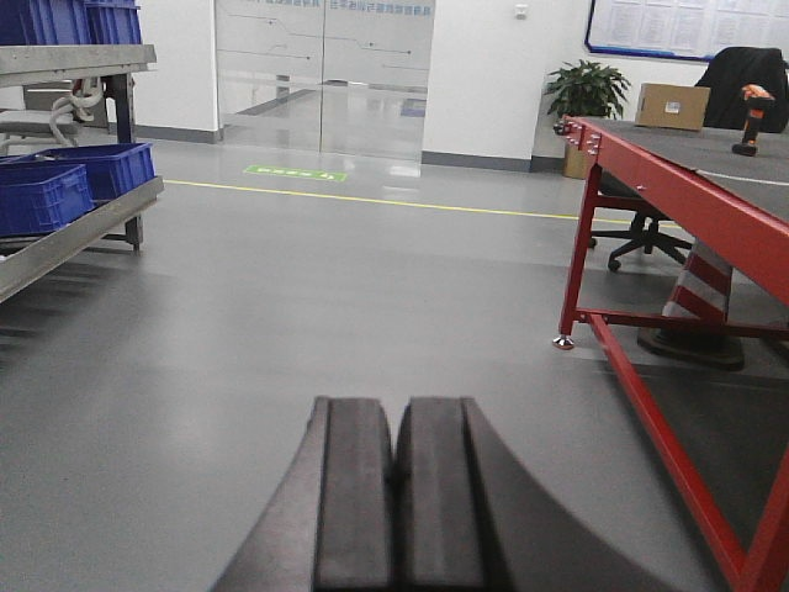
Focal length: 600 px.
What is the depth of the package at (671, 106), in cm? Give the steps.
True size ≈ 24.0 cm
Edges: (637, 103), (704, 109)
Apparent size = √((704 − 637)² + (109 − 103)²) = 67 px
Depth = focal length × true size / apparent size = 600 × 24.0 / 67 = 214.9 cm
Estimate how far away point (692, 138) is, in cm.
196.1
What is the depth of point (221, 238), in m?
3.045
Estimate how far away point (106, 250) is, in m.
2.778
